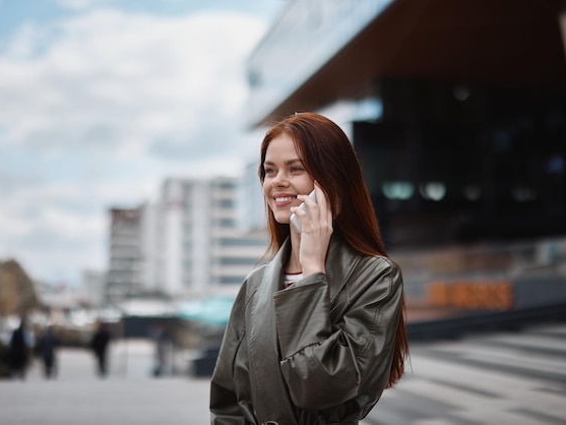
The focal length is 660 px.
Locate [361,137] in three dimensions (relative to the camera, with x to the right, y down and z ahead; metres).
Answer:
(3.33, -3.18, 28.28)

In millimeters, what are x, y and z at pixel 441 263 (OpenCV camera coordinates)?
(5353, 1733, 22462)

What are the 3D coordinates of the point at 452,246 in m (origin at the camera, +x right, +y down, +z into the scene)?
(7.93, 1.59, 31.07)

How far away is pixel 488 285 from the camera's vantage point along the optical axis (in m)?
18.1

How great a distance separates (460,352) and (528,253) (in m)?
6.38

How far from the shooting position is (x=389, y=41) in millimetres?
24585

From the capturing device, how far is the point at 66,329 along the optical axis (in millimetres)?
49138

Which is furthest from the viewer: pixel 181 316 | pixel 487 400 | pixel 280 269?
pixel 181 316

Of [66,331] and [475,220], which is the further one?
[66,331]

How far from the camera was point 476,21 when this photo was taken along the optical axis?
2193cm

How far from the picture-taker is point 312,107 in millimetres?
32647

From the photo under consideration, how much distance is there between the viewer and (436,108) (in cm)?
2978

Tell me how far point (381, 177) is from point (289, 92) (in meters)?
6.64

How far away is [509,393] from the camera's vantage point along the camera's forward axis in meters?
8.08

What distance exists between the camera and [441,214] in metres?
30.2

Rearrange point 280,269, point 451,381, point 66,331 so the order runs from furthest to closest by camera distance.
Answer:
1. point 66,331
2. point 451,381
3. point 280,269

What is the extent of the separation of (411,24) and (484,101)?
901cm

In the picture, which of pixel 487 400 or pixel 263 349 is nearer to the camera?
pixel 263 349

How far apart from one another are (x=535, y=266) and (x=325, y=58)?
1359 cm

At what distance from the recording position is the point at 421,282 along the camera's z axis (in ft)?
78.0

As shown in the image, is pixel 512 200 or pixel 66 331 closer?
pixel 512 200

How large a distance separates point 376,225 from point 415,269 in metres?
23.1

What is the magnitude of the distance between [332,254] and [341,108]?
97.9ft
